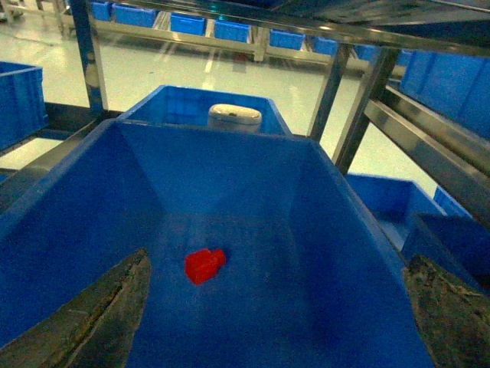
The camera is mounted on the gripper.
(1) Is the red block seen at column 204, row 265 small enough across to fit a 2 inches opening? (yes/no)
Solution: no
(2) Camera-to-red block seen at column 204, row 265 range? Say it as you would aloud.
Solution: seventeen inches
